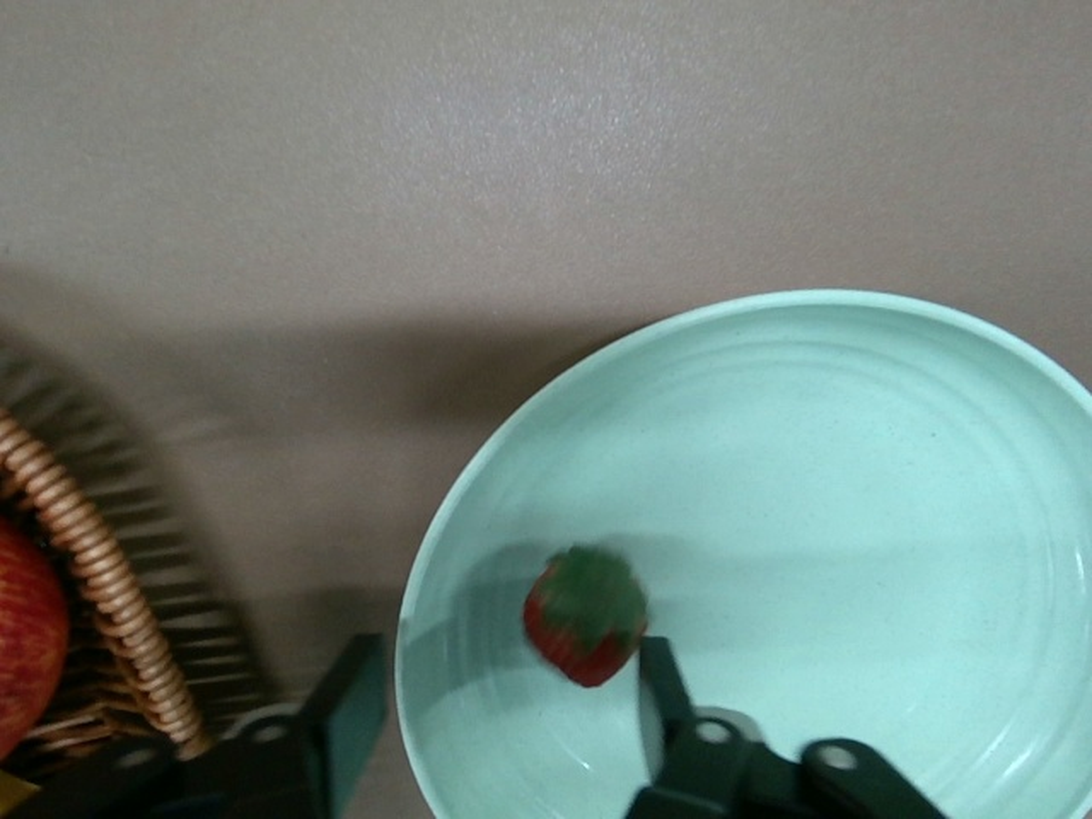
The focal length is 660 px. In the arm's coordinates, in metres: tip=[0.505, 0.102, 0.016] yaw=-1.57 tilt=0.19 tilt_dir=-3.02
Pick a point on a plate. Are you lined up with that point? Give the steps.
Plate: at (819, 495)
Where the gripper would land: (512, 624)
Error right in the image ≈ 0.084 m
Error up in the image ≈ 0.034 m
Image right, in the arm's axes = (cos(yaw), sin(yaw)) = (cos(-1.57), sin(-1.57)) = (0.001, -1.000)
Image up, in the arm's axes = (-sin(yaw), cos(yaw)) = (1.000, 0.001)
Move = error right × image right + error up × image up = 0.084 × (0.001, -1.000) + 0.034 × (1.000, 0.001) = (0.034, -0.084) m
New position = tip + move = (0.505, 0.102) + (0.034, -0.084) = (0.539, 0.018) m
Distance to move = √(0.034² + (-0.084)²) = 0.091 m
Lined up (within 0.02 m)? 0.091 ≥ 0.02, so no
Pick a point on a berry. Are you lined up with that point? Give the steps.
Berry: at (586, 615)
Where the gripper would land: (512, 624)
Error right in the image ≈ 0.019 m
Error up in the image ≈ 0.013 m
Image right, in the arm's axes = (cos(yaw), sin(yaw)) = (cos(-1.57), sin(-1.57)) = (0.001, -1.000)
Image up, in the arm's axes = (-sin(yaw), cos(yaw)) = (1.000, 0.001)
Move = error right × image right + error up × image up = 0.019 × (0.001, -1.000) + 0.013 × (1.000, 0.001) = (0.013, -0.019) m
New position = tip + move = (0.505, 0.102) + (0.013, -0.019) = (0.518, 0.083) m
Distance to move = √(0.013² + (-0.019)²) = 0.023 m
Lined up (within 0.02 m)? 0.023 ≥ 0.02, so no
